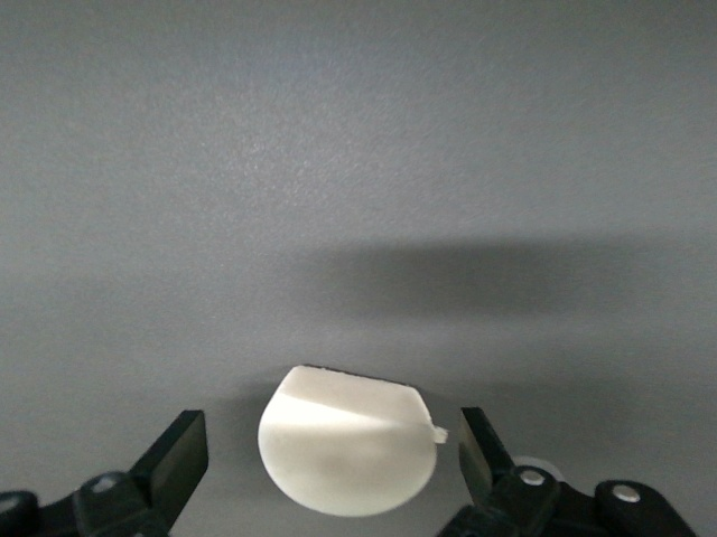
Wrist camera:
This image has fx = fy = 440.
Q1. I need the width of the white half-moon bun.
A1. 0.065 meters

